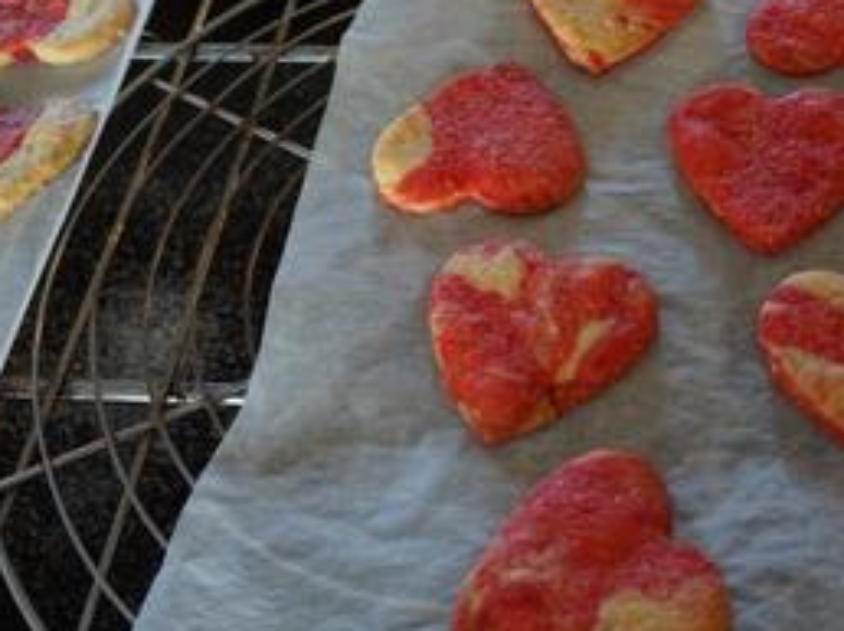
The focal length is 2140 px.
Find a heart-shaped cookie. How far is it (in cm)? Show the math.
Position in the image: (593, 580)
Endpoints: (469, 577), (724, 586)
Apparent size = sqrt((724 - 469)^2 + (586 - 577)^2) = 255 px
Physical size ≈ 6.2 cm
Distance = focal length * physical size / apparent size = 2140 * 6.2 / 255 = 52.0 cm
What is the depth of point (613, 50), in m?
0.645
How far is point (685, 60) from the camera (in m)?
0.650
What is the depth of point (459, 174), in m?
0.611
